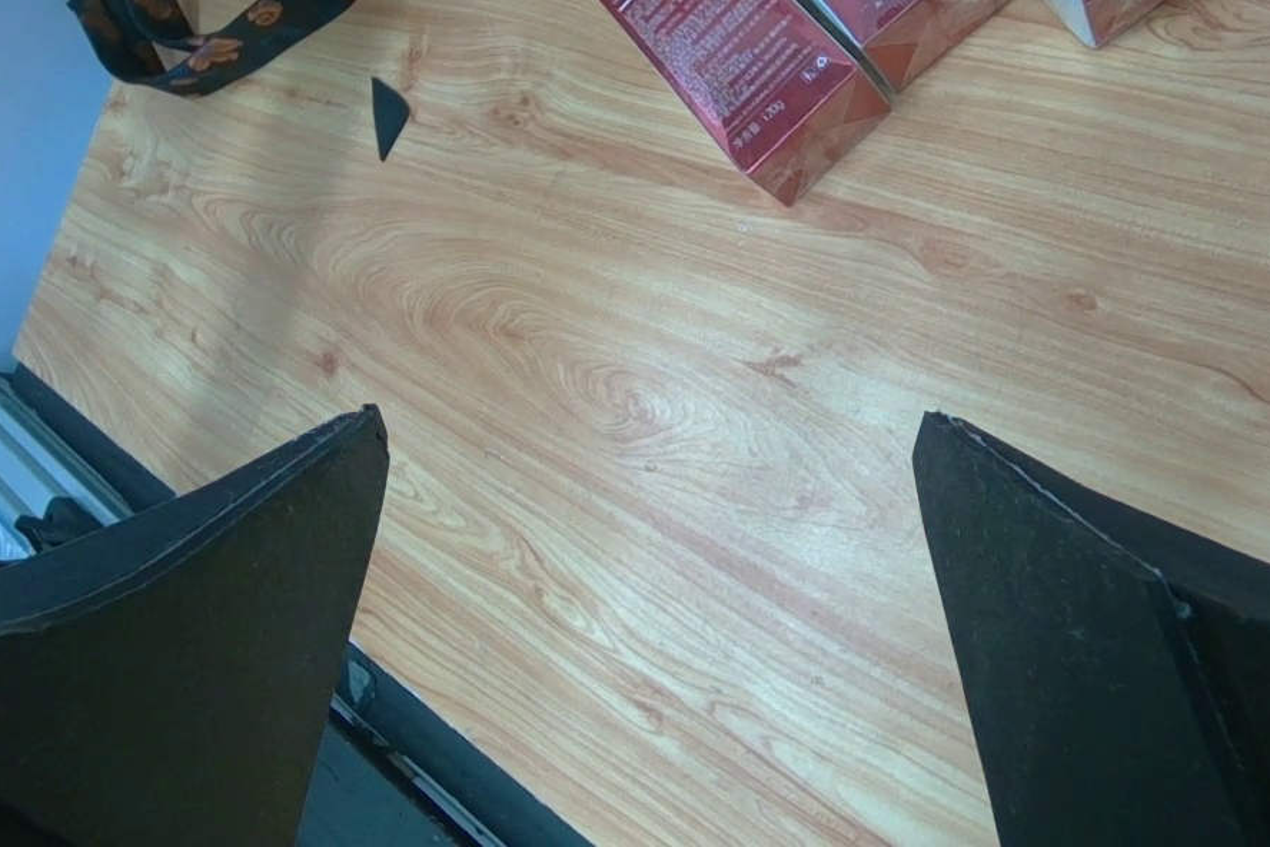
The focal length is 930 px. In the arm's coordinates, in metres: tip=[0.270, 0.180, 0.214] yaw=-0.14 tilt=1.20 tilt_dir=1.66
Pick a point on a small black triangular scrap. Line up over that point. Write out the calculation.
Small black triangular scrap: at (388, 112)
Going straight down, the gripper lands at: (949, 507)
Gap right in the image ~ -0.286 m
Gap up in the image ~ 0.227 m
Image right, in the arm's axes = (cos(yaw), sin(yaw)) = (cos(-0.14), sin(-0.14)) = (0.990, -0.140)
Image up, in the arm's axes = (-sin(yaw), cos(yaw)) = (0.140, 0.990)
Move = gap right * image right + gap up * image up = -0.286 * (0.990, -0.140) + 0.227 * (0.140, 0.990) = (-0.251, 0.265) m
Target = tip + move = (0.270, 0.180) + (-0.251, 0.265) = (0.019, 0.445) m
Length of the move = sqrt((-0.251)**2 + 0.265**2) = 0.365 m
Lined up to begin with (within 0.02 m)? 0.365 >= 0.02, so no
